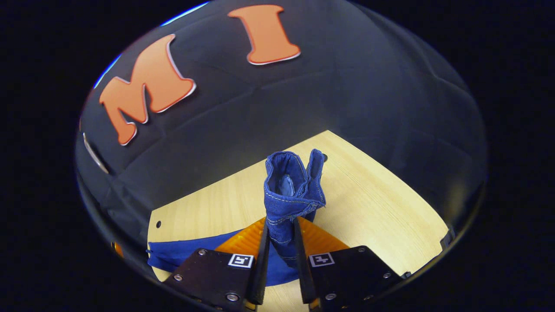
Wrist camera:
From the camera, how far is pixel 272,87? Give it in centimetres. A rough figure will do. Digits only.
37
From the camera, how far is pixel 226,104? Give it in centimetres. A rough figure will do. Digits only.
36
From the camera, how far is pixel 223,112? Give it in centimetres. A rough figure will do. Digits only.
37
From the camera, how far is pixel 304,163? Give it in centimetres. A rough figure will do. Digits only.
49
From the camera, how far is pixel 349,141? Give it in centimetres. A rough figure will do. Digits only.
63
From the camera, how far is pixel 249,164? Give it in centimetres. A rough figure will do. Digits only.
57
